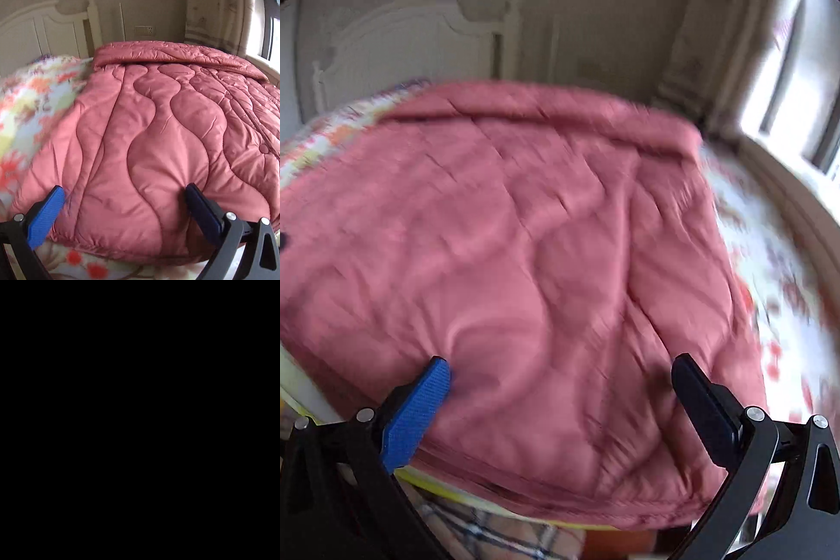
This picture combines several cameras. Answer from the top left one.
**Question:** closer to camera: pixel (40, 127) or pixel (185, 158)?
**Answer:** Pixel (185, 158)

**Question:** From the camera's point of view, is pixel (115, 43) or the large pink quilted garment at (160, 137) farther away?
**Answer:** Pixel (115, 43)

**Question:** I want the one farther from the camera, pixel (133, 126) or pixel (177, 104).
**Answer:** Pixel (177, 104)

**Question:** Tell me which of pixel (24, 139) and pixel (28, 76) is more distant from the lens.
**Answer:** Pixel (28, 76)

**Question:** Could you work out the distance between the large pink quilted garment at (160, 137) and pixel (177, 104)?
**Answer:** 6.2 cm

